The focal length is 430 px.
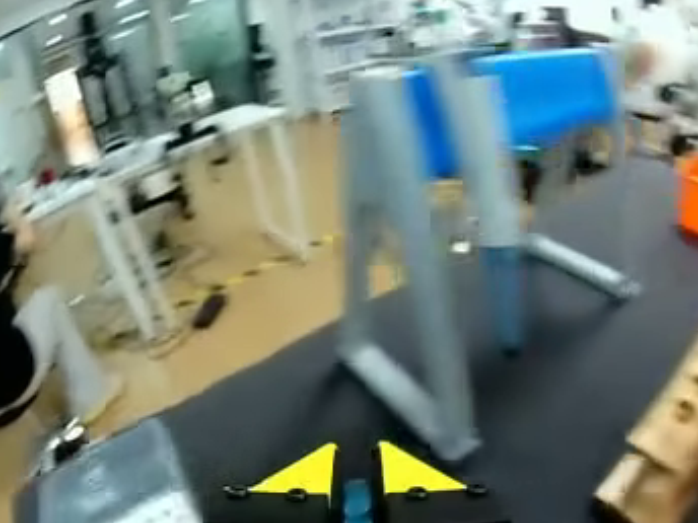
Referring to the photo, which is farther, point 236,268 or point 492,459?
point 236,268

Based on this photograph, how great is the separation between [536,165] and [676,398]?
245.8 cm

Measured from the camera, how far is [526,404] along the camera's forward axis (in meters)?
0.34

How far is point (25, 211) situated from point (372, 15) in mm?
4335

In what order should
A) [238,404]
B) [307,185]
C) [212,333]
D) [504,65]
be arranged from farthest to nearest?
[307,185], [212,333], [238,404], [504,65]

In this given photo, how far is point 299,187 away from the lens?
2963 mm

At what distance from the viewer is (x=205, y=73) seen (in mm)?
5032

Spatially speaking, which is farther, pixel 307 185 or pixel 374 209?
pixel 307 185

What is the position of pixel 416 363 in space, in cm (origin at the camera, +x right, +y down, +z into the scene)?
(6.5, 9.8, 40.2)

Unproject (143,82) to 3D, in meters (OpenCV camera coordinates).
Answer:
(-2.580, -2.291, 4.657)

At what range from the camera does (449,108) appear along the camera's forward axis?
229 millimetres

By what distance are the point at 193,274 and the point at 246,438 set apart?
6.438 ft

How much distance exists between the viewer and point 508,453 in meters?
0.30

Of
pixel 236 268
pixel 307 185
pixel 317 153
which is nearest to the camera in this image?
pixel 236 268

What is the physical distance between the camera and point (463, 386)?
0.28 m

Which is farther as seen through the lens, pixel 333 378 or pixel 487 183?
pixel 333 378

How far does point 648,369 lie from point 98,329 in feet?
7.27

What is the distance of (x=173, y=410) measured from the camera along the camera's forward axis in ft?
1.28

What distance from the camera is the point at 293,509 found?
7.7cm

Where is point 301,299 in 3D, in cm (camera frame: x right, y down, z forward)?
(-20.4, 16.1, 184.2)

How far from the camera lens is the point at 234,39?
5.04 m

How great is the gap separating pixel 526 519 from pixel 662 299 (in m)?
0.32

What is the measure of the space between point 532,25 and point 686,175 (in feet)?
6.45
